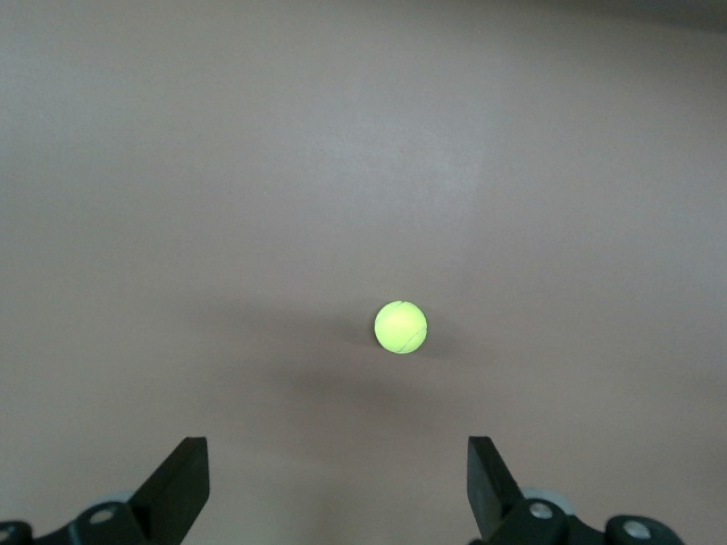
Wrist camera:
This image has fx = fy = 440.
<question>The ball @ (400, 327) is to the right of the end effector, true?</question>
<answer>yes</answer>
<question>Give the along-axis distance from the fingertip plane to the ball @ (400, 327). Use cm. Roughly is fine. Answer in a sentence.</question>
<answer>Along the tool axis, the ball @ (400, 327) sits beyond the tool tip by 37 centimeters.</answer>
